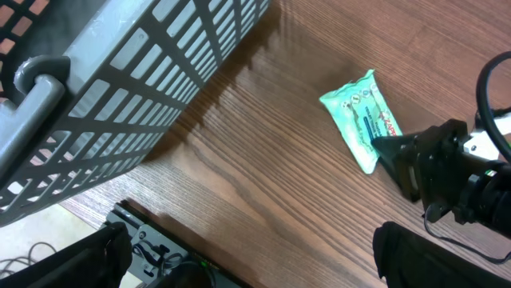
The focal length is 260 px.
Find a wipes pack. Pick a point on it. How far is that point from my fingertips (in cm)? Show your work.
Where the fingertips would meet: at (253, 236), depth ≈ 9.5 cm
Wipes pack: at (355, 104), depth ≈ 34.4 cm
Ahead = object depth - fingertip depth = 34.4 - 9.5 = 24.9 cm
Right of the fingertips ≈ 13.3 cm
Down from the fingertips ≈ -8.7 cm
Distance = sqrt(ahead^2 + right^2 + down^2) = sqrt(24.9^2 + 13.3^2 + (-8.7)^2) = 29.5 cm
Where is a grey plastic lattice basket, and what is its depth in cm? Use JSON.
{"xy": [97, 102], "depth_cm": 15.2}
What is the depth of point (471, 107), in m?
0.37
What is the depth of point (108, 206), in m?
0.38
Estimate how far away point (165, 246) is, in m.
0.35
